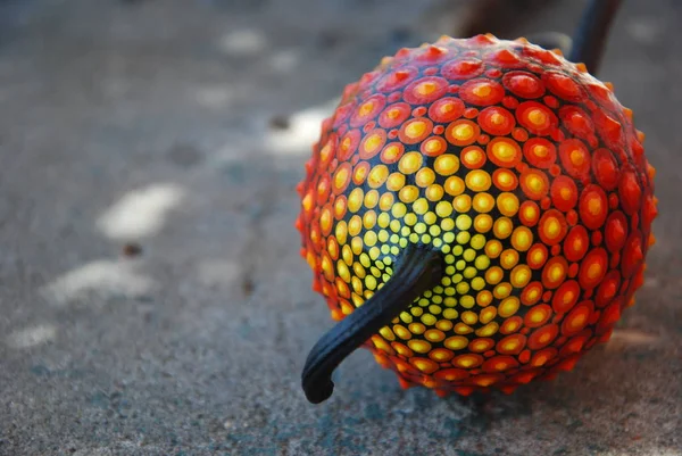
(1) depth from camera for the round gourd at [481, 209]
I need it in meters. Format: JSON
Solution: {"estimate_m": 0.255}
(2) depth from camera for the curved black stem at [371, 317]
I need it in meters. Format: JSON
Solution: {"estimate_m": 0.248}
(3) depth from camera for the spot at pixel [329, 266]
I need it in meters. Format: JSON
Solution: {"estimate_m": 0.274}
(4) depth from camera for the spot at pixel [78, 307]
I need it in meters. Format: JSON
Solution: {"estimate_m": 0.334}
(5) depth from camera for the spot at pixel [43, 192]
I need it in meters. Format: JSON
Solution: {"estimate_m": 0.380}
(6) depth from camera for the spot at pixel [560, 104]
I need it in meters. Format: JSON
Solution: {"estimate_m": 0.265}
